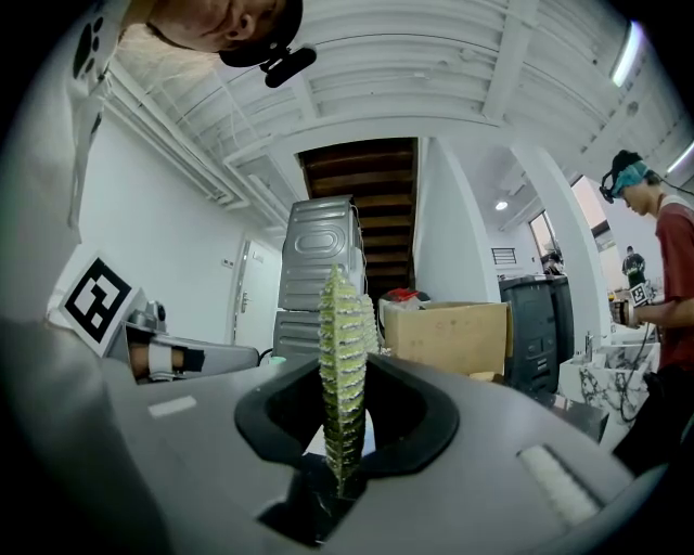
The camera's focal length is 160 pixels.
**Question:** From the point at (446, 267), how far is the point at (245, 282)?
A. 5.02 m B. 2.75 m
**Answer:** B.

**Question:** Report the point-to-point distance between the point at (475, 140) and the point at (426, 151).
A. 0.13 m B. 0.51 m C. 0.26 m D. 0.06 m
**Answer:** B.

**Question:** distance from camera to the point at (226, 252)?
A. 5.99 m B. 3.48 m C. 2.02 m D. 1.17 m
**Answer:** C.

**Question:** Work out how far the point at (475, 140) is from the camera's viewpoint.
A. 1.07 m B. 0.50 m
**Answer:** A.

